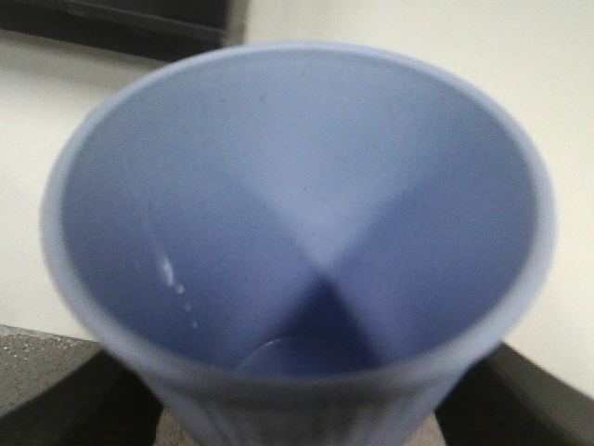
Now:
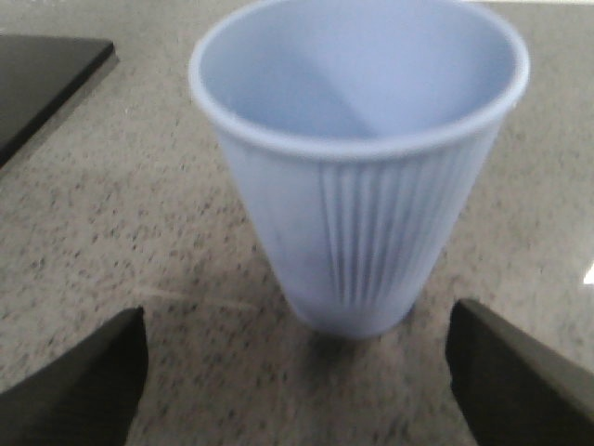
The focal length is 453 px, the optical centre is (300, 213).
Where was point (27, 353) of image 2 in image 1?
out of view
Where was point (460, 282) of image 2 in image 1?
out of view
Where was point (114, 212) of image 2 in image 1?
out of view
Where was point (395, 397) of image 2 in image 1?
out of view
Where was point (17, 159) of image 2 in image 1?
out of view
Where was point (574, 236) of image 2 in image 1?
out of view
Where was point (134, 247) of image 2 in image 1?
out of view
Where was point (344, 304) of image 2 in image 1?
out of view
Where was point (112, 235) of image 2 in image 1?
out of view
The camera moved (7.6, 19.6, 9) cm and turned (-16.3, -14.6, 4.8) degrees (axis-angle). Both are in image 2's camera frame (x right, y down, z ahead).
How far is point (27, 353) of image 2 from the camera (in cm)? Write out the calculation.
Same point in image 1: out of view, so can't triangulate
Depth ≈ 18.0 cm
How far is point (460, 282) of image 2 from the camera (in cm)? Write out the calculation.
Same point in image 1: out of view, so can't triangulate
Depth ≈ 18.9 cm
